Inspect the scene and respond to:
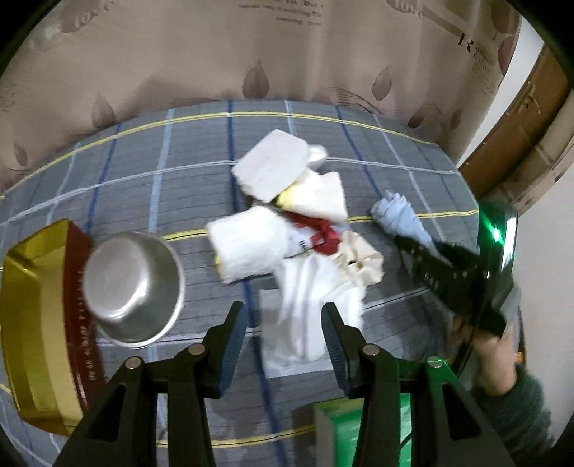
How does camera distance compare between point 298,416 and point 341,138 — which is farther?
point 341,138

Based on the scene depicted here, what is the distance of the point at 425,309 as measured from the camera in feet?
0.762

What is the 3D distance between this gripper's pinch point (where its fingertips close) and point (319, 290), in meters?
0.037

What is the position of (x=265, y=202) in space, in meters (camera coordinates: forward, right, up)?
(0.208, -0.017, 0.043)

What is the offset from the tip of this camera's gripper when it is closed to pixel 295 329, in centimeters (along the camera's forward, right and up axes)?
(1.9, 0.9, -2.4)

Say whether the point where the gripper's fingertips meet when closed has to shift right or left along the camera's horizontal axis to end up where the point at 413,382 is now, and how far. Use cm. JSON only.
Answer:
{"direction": "right", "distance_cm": 4.9}

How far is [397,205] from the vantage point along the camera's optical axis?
0.243m

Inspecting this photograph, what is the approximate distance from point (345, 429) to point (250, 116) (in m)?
0.420

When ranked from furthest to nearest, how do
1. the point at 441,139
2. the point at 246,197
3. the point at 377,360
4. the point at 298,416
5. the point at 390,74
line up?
the point at 441,139, the point at 390,74, the point at 246,197, the point at 298,416, the point at 377,360

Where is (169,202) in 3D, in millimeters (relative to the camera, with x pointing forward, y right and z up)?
(240, -140, 55)

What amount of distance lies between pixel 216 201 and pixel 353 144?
10.22 inches

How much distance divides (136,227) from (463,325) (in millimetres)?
373

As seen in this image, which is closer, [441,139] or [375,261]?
[375,261]

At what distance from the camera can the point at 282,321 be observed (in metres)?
0.154

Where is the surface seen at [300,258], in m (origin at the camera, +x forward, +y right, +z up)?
(0.165, 0.013, -0.009)

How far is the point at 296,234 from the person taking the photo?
0.726ft

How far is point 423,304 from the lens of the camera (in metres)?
0.236

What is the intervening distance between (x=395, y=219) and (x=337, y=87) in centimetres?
30.2

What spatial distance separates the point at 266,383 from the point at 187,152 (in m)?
0.310

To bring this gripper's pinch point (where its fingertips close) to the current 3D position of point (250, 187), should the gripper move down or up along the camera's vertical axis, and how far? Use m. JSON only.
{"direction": "up", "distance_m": 0.090}

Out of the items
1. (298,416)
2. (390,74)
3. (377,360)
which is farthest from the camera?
(390,74)

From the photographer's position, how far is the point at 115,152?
25.8 cm

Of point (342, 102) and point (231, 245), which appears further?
point (342, 102)

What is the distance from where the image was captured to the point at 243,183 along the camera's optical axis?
7.92 inches

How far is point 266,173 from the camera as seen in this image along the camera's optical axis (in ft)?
0.630

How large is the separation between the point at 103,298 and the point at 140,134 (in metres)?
0.278

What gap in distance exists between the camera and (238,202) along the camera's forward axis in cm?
25.6
